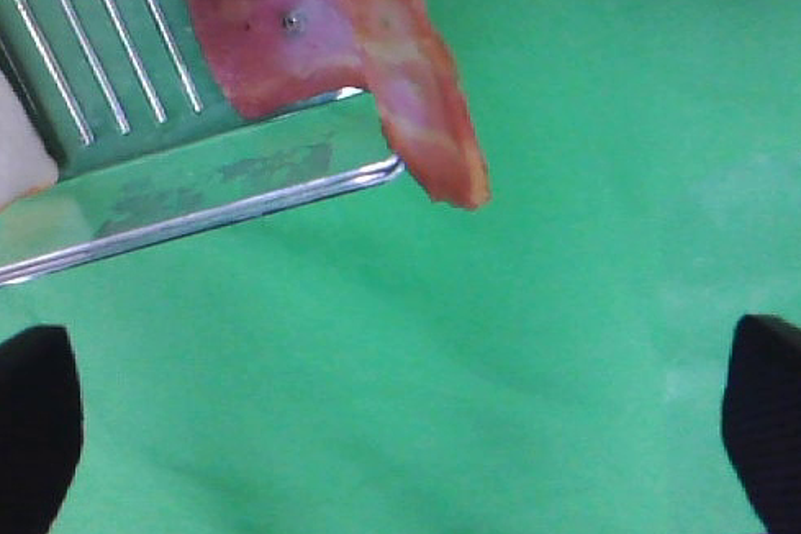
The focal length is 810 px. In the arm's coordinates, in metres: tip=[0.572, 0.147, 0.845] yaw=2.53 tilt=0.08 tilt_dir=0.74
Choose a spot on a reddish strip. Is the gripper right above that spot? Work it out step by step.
Reddish strip: at (290, 30)
Spot straight below the gripper: (402, 180)
Error right in the picture ≈ -0.031 m
Error up in the picture ≈ 0.021 m
Picture right, in the arm's axes = (cos(yaw), sin(yaw)) = (cos(2.53), sin(2.53)) = (-0.819, 0.574)
Picture up, in the arm's axes = (-sin(yaw), cos(yaw)) = (-0.574, -0.819)
Move = error right * picture right + error up * picture up = -0.031 * (-0.819, 0.574) + 0.021 * (-0.574, -0.819) = (0.013, -0.035) m
Target = tip + move = (0.572, 0.147) + (0.013, -0.035) = (0.585, 0.112) m
Distance to move = sqrt(0.013^2 + (-0.035)^2) = 0.037 m
Lined up (within 0.02 m)? 0.037 >= 0.02, so no
